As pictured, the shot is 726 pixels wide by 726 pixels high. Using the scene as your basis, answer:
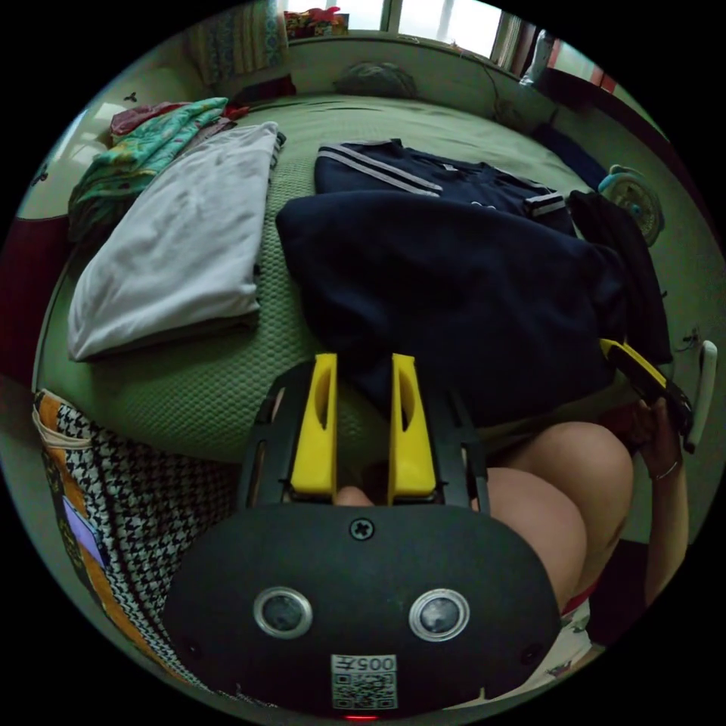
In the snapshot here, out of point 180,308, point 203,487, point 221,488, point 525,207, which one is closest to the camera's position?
point 180,308

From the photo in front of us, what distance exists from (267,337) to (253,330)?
1.9 cm

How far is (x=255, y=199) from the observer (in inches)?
7.39

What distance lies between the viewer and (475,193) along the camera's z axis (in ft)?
0.824

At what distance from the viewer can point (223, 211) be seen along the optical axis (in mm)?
177

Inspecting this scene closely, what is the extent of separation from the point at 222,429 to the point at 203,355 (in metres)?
0.083

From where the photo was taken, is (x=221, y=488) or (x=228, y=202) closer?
(x=228, y=202)

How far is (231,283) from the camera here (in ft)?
0.552

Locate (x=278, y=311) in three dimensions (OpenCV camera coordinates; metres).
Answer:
(-0.092, -0.061, 0.208)

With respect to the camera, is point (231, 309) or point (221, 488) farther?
point (221, 488)

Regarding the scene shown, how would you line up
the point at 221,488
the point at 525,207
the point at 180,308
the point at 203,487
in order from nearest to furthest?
the point at 180,308 → the point at 525,207 → the point at 203,487 → the point at 221,488

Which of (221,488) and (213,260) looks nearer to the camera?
(213,260)

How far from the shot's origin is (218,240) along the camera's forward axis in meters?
0.177

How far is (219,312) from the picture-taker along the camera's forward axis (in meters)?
0.172

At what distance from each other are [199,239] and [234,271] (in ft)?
0.280

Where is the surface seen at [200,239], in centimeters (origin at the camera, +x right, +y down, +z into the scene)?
(-19.3, -15.1, 17.3)

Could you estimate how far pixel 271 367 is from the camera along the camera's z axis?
0.651ft

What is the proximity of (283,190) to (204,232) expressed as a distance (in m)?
0.134

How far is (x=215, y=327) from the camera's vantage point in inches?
7.30

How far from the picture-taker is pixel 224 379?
0.634 ft

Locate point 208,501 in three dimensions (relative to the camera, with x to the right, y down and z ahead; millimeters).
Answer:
(-448, 374, 430)

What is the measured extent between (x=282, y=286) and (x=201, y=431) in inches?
7.48

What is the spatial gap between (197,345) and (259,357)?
0.082 metres
